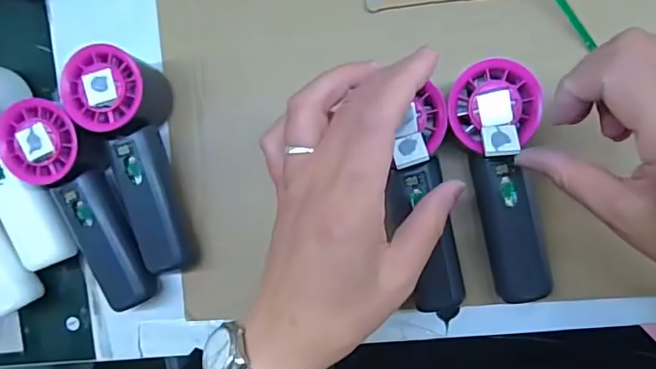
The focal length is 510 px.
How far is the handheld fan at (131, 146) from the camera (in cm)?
36.7
